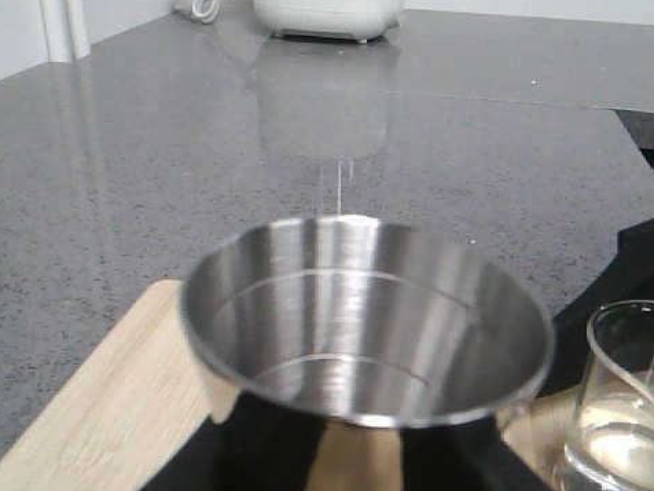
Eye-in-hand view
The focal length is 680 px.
From the lens, point (418, 438) is about 7.0 centimeters away.
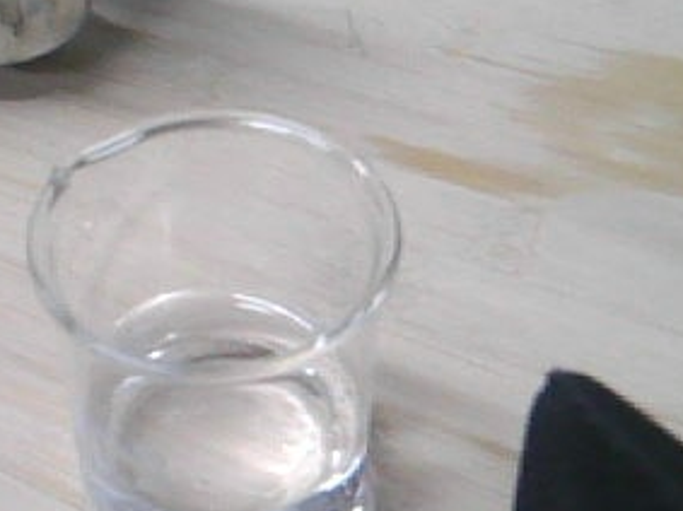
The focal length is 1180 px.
From the lens, point (416, 382) is about 21.5 centimeters away.
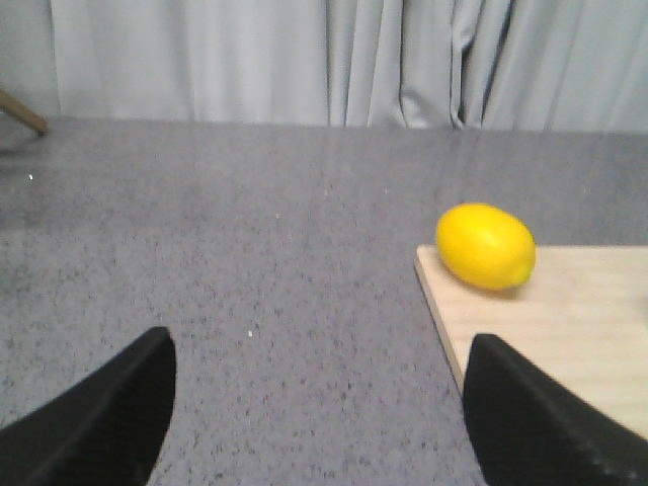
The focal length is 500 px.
From the lens, point (290, 372) is about 36.1 centimeters away.
